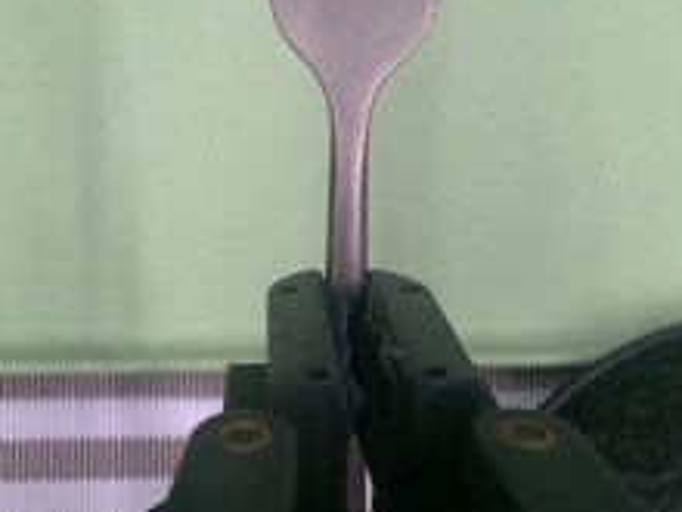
Find the depth of the surface at (x=1, y=448). Answer: 178 millimeters
farther from camera: the surface at (x=286, y=476) or the surface at (x=299, y=66)? Answer: the surface at (x=299, y=66)
Estimate, in the real 3D scene, the distance from the surface at (x=1, y=448) to the surface at (x=299, y=66). Answer: 139 millimeters
